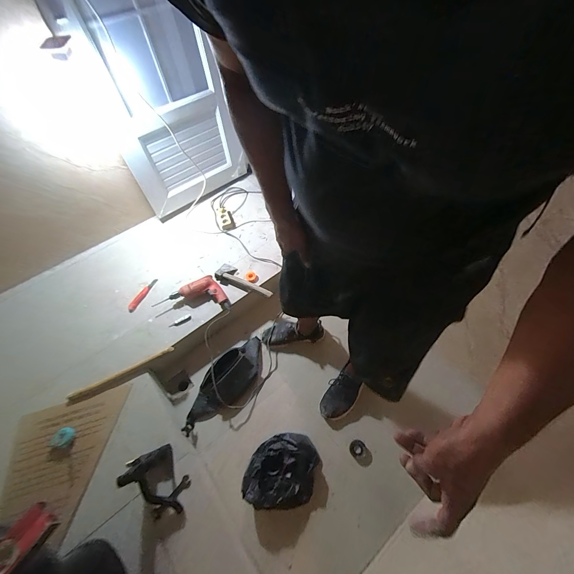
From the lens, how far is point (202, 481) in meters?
0.95

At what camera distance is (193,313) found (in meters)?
1.26

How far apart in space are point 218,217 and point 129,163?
51.8cm

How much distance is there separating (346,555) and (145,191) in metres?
1.82

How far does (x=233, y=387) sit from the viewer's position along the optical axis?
1.12 m

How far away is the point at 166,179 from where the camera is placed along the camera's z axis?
4.842 feet

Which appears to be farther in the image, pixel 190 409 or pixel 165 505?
pixel 190 409

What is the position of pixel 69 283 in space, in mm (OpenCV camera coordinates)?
(-1110, -20, 1408)

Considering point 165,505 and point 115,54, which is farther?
point 115,54

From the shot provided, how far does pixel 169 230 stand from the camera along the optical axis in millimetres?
1622

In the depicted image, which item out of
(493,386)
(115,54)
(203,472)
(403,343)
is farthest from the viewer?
(115,54)

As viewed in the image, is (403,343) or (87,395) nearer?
(403,343)

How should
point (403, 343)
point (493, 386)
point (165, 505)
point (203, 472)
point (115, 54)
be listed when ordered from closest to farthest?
point (493, 386), point (403, 343), point (165, 505), point (203, 472), point (115, 54)

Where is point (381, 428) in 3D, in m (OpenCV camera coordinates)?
(0.367, 0.550, 1.073)

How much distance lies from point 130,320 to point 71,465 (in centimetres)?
55.6

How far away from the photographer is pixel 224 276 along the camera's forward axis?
52.37 inches

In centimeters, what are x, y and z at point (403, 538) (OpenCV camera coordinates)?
(34.1, 73.4, 80.8)

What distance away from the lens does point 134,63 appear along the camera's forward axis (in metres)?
1.12

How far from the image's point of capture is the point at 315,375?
1206mm

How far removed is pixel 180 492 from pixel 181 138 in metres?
1.52

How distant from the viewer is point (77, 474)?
3.078 feet

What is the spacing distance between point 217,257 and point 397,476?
1193 mm

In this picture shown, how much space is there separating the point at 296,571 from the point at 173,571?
0.36 meters
